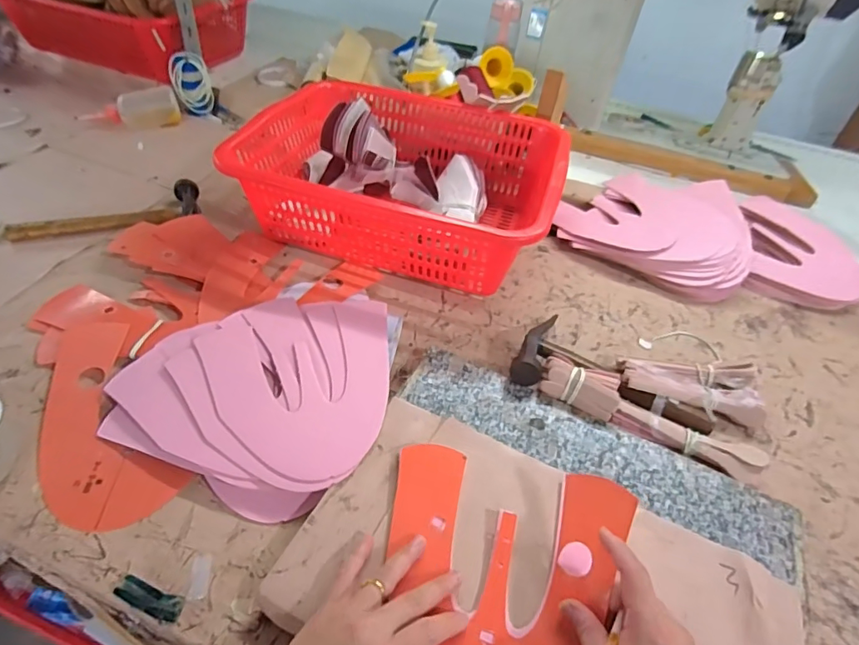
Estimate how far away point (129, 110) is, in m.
0.862
